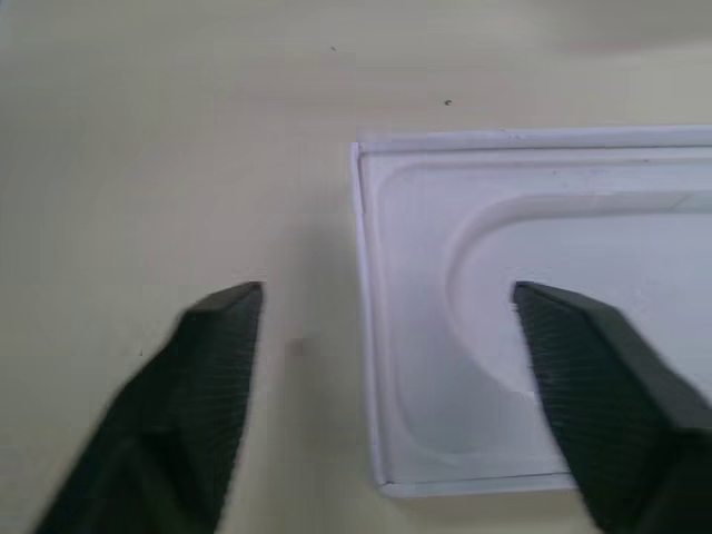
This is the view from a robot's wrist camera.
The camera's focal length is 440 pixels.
Is the distance from the camera to the surface at (656, 296) smaller than the distance from the camera to the surface at (397, 514)? No.
Where along the depth axis is the surface at (541, 215), counting from the camera? Report lengths in inches. I'd estimate 5.3 inches.
The surface at (688, 206) — depth? Report lengths in inches. Approximately 5.3 inches.
